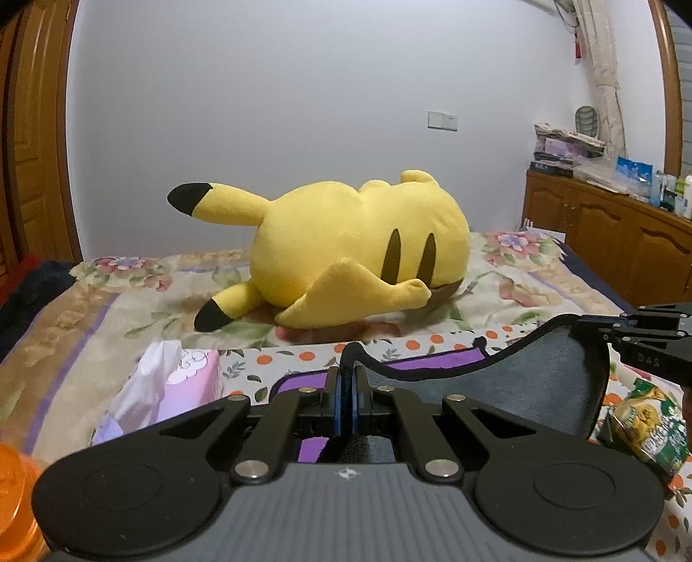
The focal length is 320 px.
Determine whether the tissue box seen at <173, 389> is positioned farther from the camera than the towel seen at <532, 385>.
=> Yes
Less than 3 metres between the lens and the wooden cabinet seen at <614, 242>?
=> Yes
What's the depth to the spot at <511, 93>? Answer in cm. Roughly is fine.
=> Approximately 139 centimetres
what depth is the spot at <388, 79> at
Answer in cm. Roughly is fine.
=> Approximately 130 centimetres
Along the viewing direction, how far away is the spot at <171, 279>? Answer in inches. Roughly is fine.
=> Approximately 26 inches
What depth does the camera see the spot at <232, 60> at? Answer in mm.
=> Approximately 1116 millimetres
